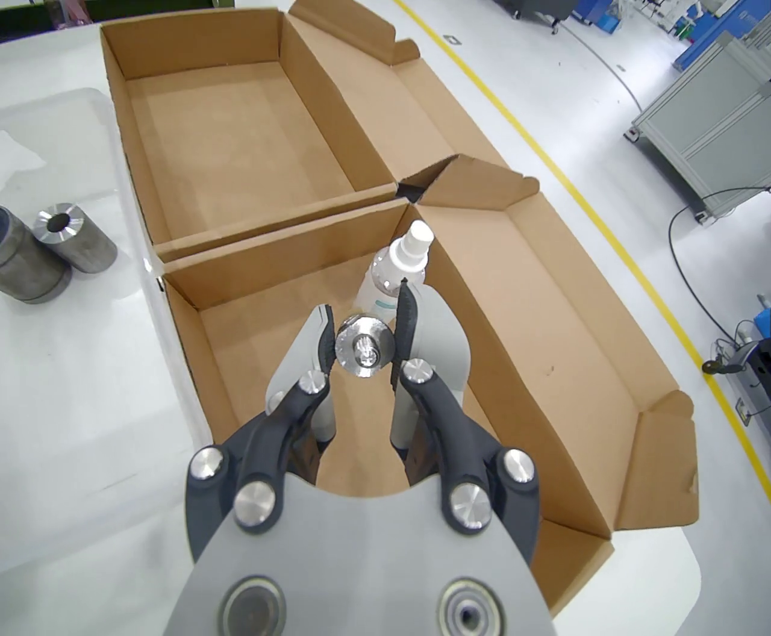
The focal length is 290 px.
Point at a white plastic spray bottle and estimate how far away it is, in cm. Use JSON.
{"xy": [405, 259], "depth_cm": 17.8}
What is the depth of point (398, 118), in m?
0.36
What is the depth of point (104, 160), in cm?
25.1
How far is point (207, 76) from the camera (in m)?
0.36
